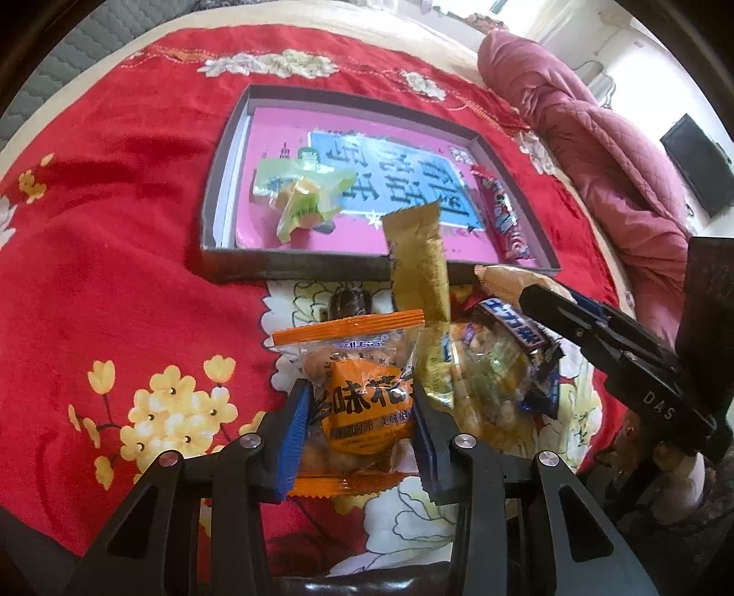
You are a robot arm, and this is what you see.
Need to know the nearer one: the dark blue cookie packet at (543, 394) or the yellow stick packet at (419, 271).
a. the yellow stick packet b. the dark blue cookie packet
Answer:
a. the yellow stick packet
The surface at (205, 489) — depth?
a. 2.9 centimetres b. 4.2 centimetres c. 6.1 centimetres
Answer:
c. 6.1 centimetres
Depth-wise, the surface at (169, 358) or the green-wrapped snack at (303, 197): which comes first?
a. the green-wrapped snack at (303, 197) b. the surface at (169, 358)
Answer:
b. the surface at (169, 358)
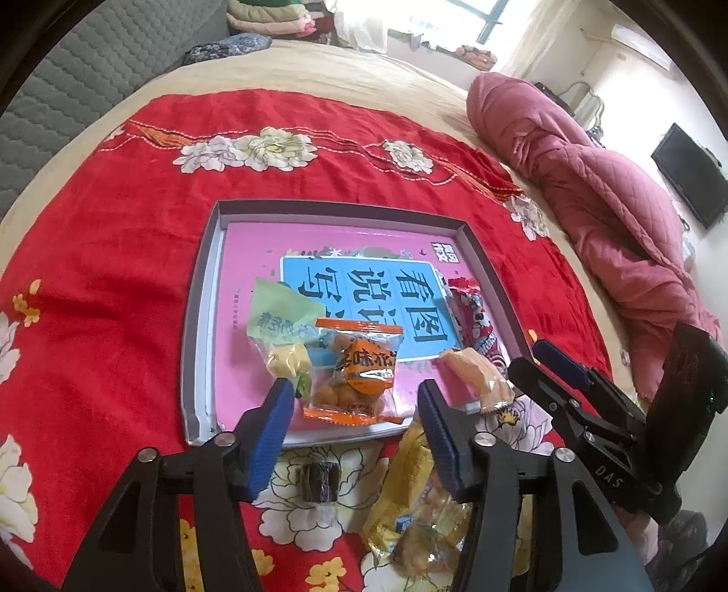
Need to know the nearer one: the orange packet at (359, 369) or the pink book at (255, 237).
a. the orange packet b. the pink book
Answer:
a. the orange packet
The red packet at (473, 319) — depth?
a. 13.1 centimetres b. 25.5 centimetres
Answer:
b. 25.5 centimetres
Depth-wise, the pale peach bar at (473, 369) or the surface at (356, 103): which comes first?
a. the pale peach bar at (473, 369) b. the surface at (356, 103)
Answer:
a. the pale peach bar at (473, 369)
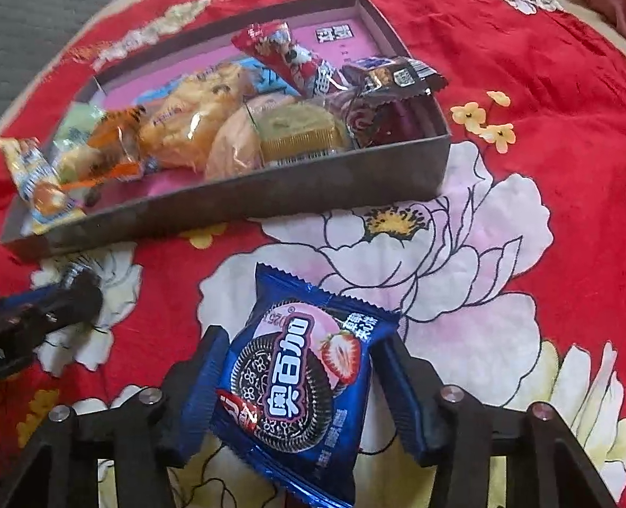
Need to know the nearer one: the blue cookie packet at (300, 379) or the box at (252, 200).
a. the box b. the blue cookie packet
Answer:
b. the blue cookie packet
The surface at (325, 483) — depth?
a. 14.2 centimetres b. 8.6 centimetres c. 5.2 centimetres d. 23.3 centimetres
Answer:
b. 8.6 centimetres
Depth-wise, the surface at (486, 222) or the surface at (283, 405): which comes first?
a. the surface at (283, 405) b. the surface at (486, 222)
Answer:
a. the surface at (283, 405)
